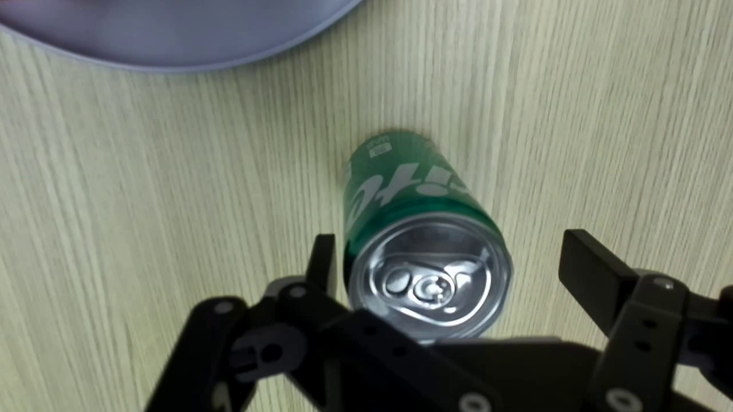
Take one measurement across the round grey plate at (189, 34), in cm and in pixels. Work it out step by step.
Real size ≈ 12.2 cm
Edge pixels: (22, 36), (314, 36)
Size in the image = 314 − 22 = 292 px
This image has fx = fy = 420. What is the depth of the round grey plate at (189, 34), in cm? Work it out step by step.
Depth = focal length × real size / size in the image = 420 × 12.2 / 292 = 17.5 cm
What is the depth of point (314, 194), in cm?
23.1
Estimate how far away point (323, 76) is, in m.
0.207
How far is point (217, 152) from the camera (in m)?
0.218
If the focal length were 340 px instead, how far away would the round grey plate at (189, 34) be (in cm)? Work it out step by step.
Depth = focal length × real size / size in the image = 340 × 12.2 / 292 = 14.2 cm
